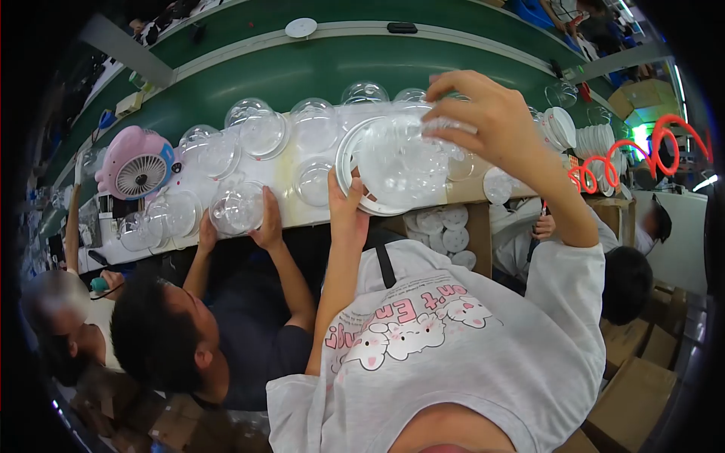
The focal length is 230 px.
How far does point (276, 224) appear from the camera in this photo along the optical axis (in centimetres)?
57.3

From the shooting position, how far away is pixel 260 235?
0.55m

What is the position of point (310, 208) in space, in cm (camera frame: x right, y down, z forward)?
(-15.8, -8.9, 61.2)

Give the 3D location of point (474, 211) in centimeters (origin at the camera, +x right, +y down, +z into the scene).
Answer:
(45.1, -12.8, 92.4)

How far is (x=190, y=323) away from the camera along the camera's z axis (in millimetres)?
299

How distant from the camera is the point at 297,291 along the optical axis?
0.63m

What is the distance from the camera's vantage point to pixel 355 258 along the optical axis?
362 mm

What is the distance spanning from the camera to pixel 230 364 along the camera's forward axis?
0.40 meters

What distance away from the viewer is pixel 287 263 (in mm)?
617

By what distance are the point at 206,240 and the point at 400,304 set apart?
0.53 metres

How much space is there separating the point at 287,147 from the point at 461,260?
0.81 metres

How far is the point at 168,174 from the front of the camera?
0.48 m

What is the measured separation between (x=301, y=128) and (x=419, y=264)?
0.47 meters

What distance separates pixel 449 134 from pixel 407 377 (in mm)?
256

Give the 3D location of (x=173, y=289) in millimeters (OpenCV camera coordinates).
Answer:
(-327, 79, 280)

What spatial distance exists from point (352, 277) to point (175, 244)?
633mm

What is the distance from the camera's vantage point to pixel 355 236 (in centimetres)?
34.3
